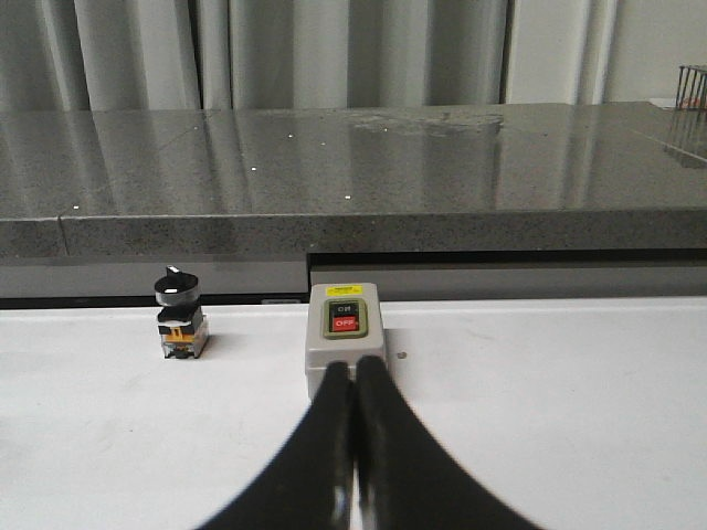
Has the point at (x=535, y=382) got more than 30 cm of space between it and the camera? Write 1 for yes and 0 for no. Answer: 1
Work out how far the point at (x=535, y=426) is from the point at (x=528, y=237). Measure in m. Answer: 0.188 m
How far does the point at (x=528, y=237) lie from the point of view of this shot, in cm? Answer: 50.3 cm
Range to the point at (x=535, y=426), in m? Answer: 0.377 m
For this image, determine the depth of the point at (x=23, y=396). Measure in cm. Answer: 41.8 cm
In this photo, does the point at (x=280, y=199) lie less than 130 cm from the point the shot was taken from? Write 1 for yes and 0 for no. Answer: 1
